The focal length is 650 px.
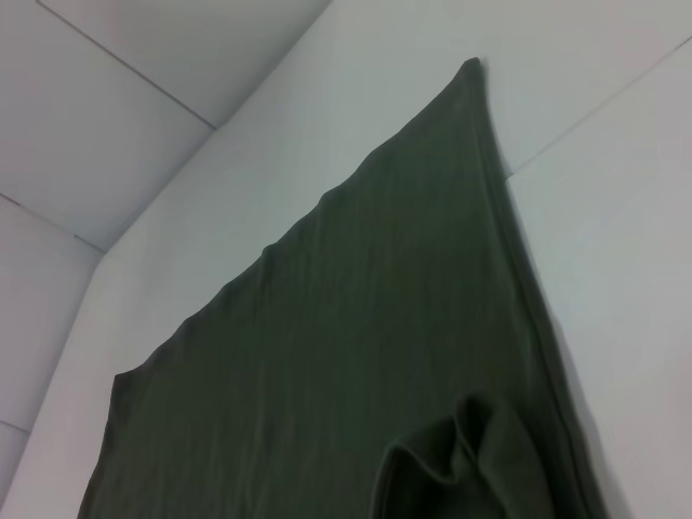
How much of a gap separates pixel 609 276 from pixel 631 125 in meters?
0.085

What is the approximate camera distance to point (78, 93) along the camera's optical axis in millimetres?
1004

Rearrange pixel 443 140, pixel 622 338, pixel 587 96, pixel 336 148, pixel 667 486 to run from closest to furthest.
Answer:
1. pixel 667 486
2. pixel 622 338
3. pixel 587 96
4. pixel 443 140
5. pixel 336 148

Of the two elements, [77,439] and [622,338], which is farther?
[77,439]

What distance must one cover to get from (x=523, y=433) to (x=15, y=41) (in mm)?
962

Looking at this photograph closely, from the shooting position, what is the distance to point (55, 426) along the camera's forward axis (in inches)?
34.58

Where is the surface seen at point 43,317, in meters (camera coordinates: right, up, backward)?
(-0.510, -0.092, -1.095)

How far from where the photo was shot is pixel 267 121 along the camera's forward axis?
0.836 meters

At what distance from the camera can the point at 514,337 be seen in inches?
11.96

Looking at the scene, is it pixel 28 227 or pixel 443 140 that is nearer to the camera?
pixel 443 140

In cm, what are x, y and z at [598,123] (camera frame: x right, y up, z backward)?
(12.6, 7.1, -33.9)

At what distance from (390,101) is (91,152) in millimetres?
692

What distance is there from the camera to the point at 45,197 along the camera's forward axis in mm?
1150

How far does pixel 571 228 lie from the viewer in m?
0.314

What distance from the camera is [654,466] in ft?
0.739

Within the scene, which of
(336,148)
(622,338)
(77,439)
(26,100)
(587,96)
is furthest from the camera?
(26,100)

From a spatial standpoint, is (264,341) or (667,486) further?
(264,341)

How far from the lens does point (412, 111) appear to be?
20.40 inches

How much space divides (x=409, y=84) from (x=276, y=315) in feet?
0.726

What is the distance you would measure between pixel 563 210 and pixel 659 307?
8.3 centimetres

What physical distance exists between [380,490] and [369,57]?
494 millimetres

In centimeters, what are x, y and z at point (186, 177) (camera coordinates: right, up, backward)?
(-26.1, 13.3, -103.5)

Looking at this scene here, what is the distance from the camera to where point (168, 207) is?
1.030 m
